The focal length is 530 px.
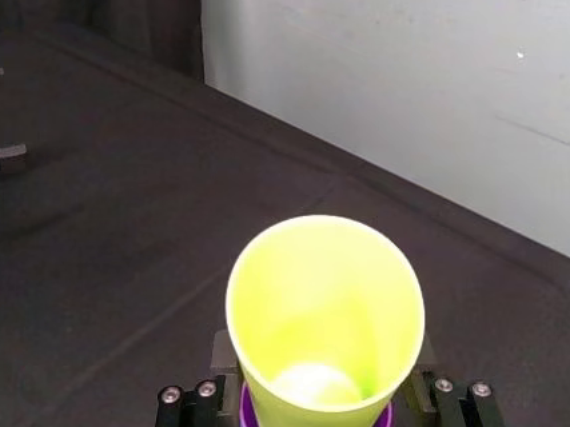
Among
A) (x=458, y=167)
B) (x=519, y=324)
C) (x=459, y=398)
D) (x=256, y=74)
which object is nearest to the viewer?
(x=459, y=398)

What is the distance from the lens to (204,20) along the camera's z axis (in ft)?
3.371

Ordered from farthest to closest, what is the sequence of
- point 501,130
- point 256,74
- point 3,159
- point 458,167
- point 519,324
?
1. point 256,74
2. point 458,167
3. point 501,130
4. point 519,324
5. point 3,159

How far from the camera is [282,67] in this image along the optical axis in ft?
3.075

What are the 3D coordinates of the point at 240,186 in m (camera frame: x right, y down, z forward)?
(-0.041, -0.026, 0.490)

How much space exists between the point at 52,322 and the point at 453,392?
301mm

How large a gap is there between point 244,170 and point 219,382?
361mm

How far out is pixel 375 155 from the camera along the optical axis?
0.880 meters

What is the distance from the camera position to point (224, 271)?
409 mm

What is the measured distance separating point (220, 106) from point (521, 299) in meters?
0.378

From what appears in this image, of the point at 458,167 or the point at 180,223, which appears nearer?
the point at 180,223

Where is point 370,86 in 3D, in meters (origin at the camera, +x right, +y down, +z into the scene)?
(0.134, -0.201, 0.815)

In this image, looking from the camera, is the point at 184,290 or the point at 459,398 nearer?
the point at 459,398

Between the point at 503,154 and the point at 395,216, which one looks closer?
the point at 395,216

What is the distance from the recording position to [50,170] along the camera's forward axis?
0.504 meters

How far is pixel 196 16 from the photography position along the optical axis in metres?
0.867

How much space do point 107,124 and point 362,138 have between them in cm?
45.0

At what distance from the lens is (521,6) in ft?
1.963

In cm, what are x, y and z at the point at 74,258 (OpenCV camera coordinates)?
(-16.6, 3.5, 41.6)

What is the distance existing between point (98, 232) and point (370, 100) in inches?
20.65

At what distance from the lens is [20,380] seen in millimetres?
335

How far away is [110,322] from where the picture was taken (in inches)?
14.58

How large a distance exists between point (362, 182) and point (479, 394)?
35.2 centimetres
